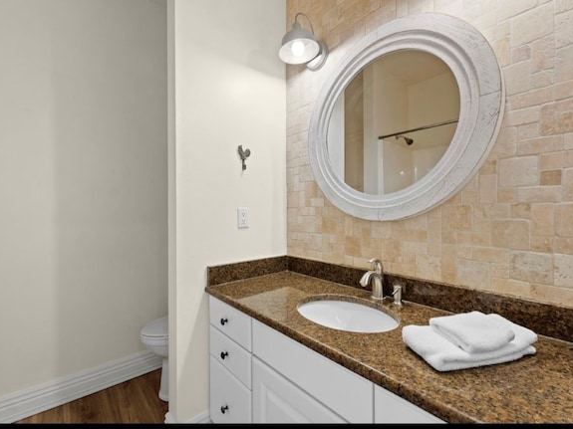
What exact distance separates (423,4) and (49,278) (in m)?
2.38

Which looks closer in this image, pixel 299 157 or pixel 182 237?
pixel 182 237

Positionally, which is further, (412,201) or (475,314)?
(412,201)

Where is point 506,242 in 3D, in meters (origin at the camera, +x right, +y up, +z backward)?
(0.73, -0.09, -0.98)

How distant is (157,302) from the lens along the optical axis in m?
2.22

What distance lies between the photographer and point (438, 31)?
1.12 meters

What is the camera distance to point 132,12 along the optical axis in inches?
82.2

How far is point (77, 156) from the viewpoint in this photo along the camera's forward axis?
1.89 metres

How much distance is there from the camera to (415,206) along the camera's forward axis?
3.96ft

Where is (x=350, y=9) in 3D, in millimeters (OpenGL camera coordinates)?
(314, 1007, -1457)

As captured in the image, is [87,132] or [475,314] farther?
[87,132]

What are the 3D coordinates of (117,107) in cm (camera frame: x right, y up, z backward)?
(-115, 72, -204)

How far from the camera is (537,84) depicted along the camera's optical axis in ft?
3.00

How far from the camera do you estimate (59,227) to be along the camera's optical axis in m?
1.82

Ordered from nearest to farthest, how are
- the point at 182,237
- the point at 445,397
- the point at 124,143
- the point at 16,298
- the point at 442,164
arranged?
the point at 445,397 < the point at 442,164 < the point at 182,237 < the point at 16,298 < the point at 124,143

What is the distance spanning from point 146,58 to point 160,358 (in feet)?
7.19

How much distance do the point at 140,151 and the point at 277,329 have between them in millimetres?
1705

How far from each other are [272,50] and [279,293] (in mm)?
1395

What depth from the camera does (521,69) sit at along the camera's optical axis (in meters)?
0.94

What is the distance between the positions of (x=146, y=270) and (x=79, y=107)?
1.16 meters

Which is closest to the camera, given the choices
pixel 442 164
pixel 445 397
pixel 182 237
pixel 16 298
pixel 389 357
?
pixel 445 397

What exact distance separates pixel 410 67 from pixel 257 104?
82 cm

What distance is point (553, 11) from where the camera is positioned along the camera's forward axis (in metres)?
0.89
